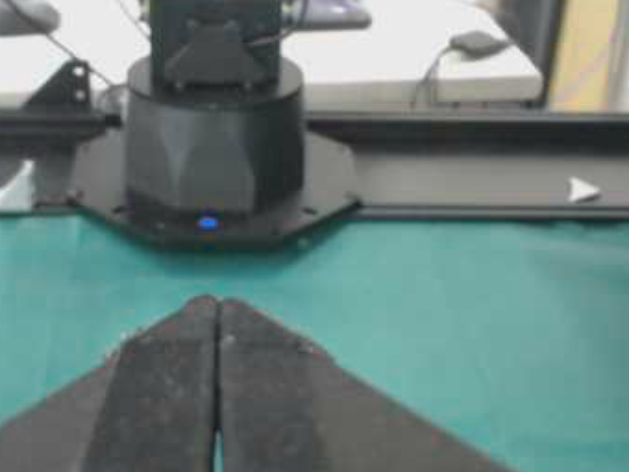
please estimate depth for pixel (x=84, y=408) 0.111 m
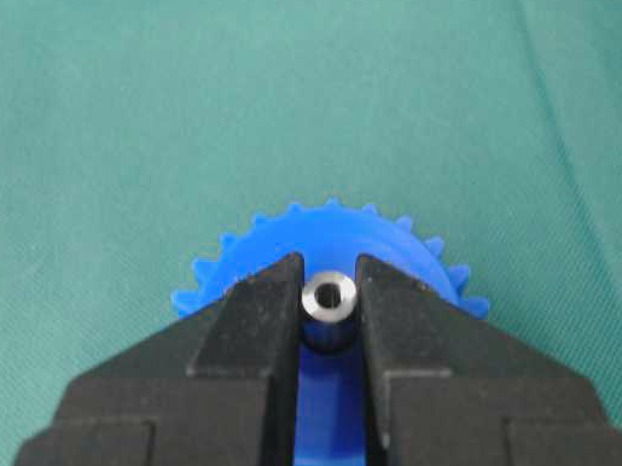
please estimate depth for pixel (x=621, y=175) 0.236 m
